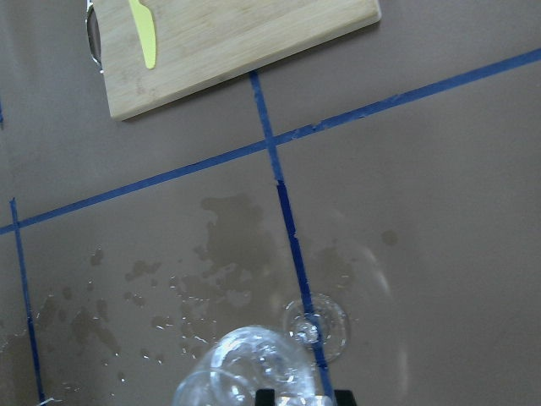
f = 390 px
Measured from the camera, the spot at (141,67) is 0.464 meters away.
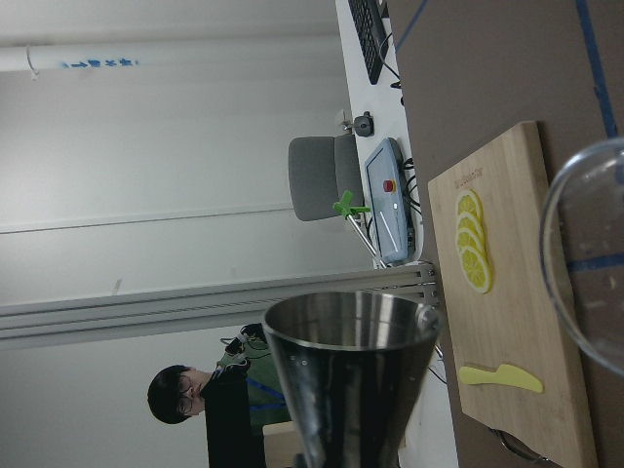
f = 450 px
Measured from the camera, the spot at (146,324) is 0.646 meters away.
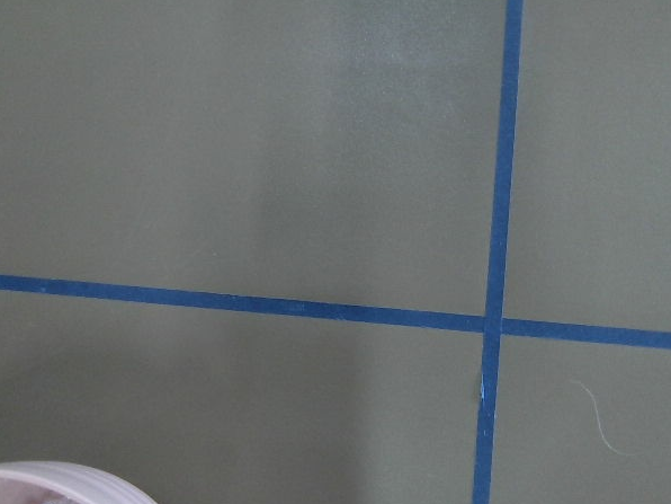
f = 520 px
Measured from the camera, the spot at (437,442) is 0.315 meters away.
